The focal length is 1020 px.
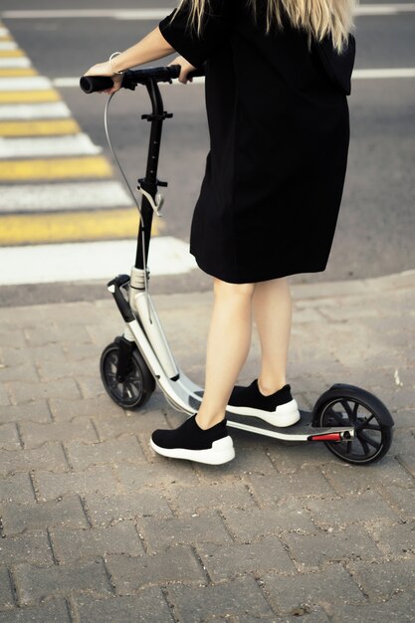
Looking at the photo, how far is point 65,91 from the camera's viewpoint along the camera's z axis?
9820 mm

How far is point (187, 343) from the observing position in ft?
16.0

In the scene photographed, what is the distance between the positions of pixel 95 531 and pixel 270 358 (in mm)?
989

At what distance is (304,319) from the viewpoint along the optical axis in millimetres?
5180

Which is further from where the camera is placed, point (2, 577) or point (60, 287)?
point (60, 287)

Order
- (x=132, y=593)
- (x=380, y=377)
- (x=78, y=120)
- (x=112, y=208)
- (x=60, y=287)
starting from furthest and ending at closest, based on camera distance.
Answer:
(x=78, y=120) → (x=112, y=208) → (x=60, y=287) → (x=380, y=377) → (x=132, y=593)

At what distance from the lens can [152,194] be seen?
12.5 ft

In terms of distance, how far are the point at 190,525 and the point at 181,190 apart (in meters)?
4.26

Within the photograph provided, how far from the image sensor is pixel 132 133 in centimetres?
843

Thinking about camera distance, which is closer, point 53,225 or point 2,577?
point 2,577

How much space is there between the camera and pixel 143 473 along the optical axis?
12.2 feet

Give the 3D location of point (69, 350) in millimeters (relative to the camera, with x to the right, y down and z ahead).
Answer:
(-646, 184, 4777)

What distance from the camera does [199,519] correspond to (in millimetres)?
3418

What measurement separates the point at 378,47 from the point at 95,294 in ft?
24.7

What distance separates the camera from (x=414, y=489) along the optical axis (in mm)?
3627

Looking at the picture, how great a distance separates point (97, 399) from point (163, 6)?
11140mm

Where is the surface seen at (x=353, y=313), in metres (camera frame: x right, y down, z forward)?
(0.75, 0.01, 5.27)

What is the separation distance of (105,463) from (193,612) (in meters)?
0.96

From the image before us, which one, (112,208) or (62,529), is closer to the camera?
(62,529)

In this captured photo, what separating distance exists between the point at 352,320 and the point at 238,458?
5.09 ft

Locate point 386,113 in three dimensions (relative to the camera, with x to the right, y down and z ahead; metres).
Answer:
(1.63, -1.80, 9.32)

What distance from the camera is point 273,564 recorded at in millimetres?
3162

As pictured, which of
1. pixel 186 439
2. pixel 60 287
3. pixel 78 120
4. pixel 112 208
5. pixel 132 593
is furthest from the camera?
pixel 78 120
